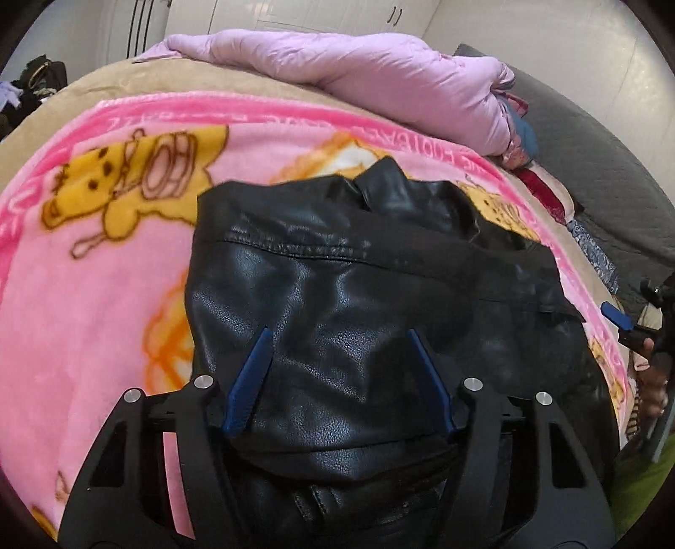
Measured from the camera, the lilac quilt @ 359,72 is 55.9 centimeters away.
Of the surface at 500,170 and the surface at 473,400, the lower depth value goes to the surface at 473,400.
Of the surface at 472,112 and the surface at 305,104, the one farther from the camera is the surface at 472,112.
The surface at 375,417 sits 10.0 centimeters from the camera.
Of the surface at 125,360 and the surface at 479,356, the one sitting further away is the surface at 479,356.
